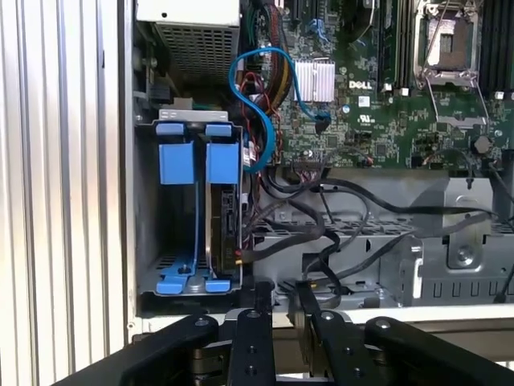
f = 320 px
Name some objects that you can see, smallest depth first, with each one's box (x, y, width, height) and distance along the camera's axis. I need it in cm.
- silver heat sink: [137, 0, 103, 83]; 21.0 cm
- black cable: [303, 229, 38, 51]; 27.9 cm
- black cable: [493, 264, 21, 40]; 28.2 cm
- blue cable: [308, 18, 21, 25]; 33.9 cm
- silver heat sink: [295, 60, 41, 42]; 34.0 cm
- black cable: [260, 168, 48, 31]; 35.7 cm
- green motherboard: [275, 0, 239, 168]; 36.4 cm
- black cable: [422, 148, 51, 41]; 37.5 cm

